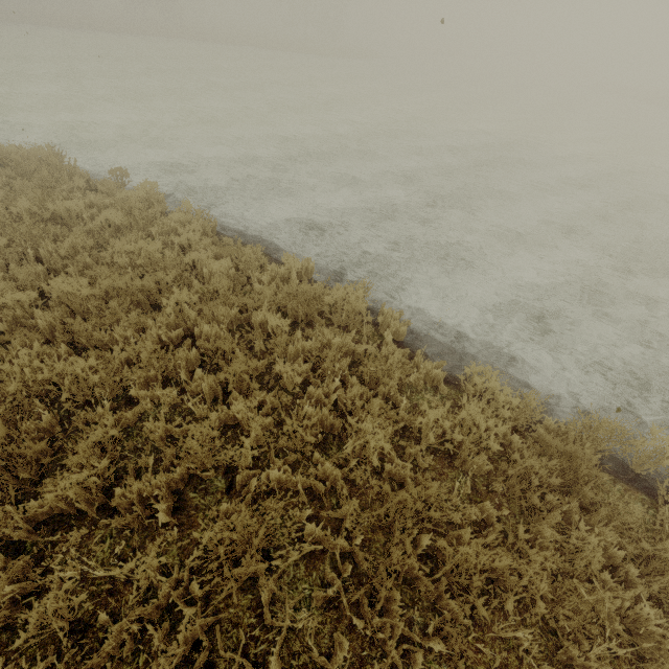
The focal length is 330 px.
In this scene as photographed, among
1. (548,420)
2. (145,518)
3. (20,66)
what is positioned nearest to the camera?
(145,518)

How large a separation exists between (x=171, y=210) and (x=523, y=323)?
7455mm

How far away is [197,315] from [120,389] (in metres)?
1.37

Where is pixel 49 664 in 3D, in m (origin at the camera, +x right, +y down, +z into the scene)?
(-2.05, 2.38, 2.41)

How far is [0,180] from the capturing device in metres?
7.05

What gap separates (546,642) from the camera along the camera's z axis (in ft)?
9.21

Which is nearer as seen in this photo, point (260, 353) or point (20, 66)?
point (260, 353)

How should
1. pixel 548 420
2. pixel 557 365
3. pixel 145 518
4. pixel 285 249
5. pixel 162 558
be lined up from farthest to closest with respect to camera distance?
pixel 285 249
pixel 557 365
pixel 548 420
pixel 145 518
pixel 162 558

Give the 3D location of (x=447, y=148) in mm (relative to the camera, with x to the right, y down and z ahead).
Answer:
(4948, -8095, 14594)

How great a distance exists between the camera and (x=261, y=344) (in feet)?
15.8

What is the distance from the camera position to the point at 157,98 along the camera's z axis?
1714 centimetres

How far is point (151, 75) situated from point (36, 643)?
29.0 meters

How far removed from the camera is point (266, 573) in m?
2.68

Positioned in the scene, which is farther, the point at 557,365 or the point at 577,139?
the point at 577,139

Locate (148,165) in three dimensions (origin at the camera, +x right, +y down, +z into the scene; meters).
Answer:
(-5.46, -4.97, 9.84)

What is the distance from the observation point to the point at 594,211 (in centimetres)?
1088

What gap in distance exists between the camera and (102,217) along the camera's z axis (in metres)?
6.28

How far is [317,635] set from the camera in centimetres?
269

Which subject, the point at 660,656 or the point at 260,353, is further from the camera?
the point at 260,353
